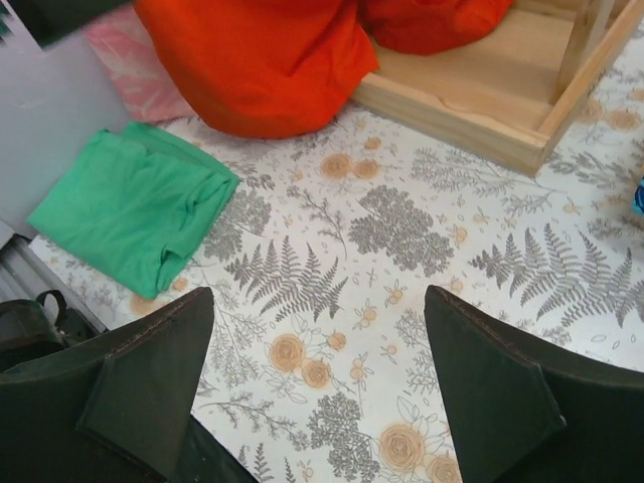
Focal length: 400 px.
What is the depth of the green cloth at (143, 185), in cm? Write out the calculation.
True size: about 22.5 cm
Endpoints: (91, 265), (176, 137)
Size in the image = sqrt((176 - 91)^2 + (265 - 137)^2) = 154 px
Depth = focal length * true size / size in the image = 400 * 22.5 / 154 = 58.4 cm
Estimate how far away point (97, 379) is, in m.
0.073
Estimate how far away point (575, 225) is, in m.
0.393
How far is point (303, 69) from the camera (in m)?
0.514
